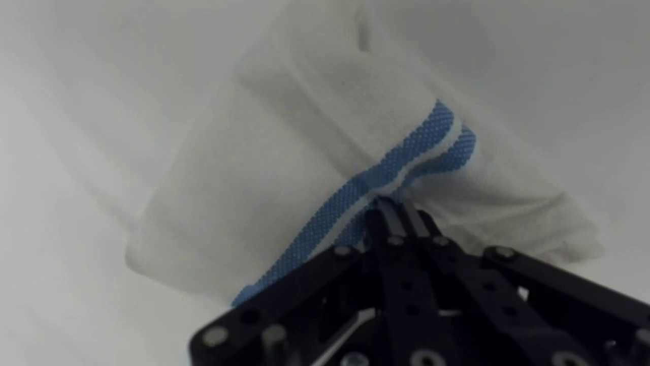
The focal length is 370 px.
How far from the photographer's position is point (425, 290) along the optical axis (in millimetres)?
97

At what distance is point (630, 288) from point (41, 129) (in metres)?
0.294

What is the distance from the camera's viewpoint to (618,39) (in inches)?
5.88

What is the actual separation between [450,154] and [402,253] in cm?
5.3

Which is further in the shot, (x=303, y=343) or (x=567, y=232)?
(x=567, y=232)

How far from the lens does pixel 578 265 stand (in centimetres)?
18.0

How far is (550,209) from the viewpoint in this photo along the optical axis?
0.542ft

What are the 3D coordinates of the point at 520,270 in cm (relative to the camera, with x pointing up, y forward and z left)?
(-2.6, 11.5, -6.0)

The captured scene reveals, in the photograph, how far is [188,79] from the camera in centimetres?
16.1

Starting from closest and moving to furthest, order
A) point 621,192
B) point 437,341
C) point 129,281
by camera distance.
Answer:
point 437,341 < point 621,192 < point 129,281

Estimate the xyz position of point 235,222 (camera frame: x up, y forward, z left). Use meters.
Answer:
(-0.018, 0.179, 0.044)

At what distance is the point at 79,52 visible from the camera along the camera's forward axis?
159mm

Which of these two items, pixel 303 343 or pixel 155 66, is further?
pixel 155 66

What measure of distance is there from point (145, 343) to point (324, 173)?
0.477 feet

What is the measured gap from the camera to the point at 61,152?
17.4cm

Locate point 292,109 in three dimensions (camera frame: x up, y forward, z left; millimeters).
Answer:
(33, 162, 15)

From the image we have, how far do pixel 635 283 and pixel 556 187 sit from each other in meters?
0.074

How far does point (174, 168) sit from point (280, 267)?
0.069 m

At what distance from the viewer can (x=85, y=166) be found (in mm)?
176

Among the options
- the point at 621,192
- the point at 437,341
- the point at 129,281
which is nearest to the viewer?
the point at 437,341

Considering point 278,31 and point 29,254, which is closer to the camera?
point 278,31

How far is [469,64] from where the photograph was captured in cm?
15.5

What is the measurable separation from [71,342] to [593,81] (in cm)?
29.4
